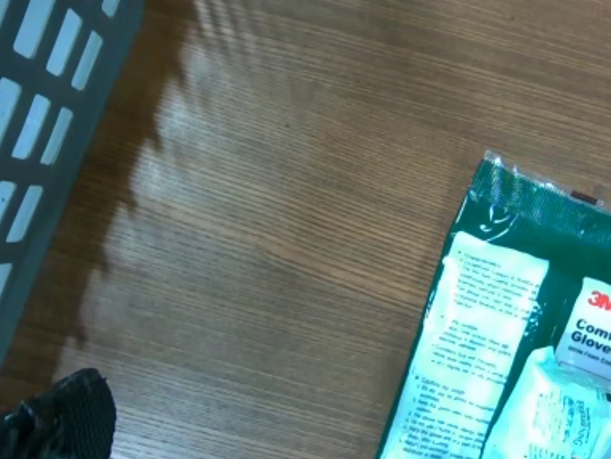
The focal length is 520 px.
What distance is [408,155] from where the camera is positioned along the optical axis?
28.1 centimetres

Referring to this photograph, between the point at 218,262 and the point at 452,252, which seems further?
the point at 218,262

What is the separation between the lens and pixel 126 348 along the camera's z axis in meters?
0.295

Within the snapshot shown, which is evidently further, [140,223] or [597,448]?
[140,223]

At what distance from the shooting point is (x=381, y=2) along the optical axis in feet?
0.938

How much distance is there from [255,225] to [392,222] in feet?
0.245

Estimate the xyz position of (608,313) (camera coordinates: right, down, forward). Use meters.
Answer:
(0.158, 0.044, 0.251)

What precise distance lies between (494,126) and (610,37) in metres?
0.087

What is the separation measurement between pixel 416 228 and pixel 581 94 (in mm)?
122

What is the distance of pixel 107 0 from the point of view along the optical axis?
24.8 cm

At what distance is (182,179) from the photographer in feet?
0.968

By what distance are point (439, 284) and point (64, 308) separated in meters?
0.202

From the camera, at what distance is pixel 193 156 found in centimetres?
29.5

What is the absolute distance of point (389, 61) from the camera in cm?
28.4

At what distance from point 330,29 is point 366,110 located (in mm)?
51

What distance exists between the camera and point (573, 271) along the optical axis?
255 mm

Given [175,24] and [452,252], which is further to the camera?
[175,24]

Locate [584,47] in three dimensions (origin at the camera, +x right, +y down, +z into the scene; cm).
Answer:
(15.9, -10.4, 27.1)

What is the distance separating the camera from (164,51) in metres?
0.299

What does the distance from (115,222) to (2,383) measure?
10.3 cm

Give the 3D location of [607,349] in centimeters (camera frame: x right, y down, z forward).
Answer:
(15.7, 6.3, 25.0)

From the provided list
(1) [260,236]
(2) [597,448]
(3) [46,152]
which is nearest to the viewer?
(2) [597,448]

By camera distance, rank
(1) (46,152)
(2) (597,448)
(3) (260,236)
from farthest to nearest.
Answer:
(3) (260,236)
(1) (46,152)
(2) (597,448)
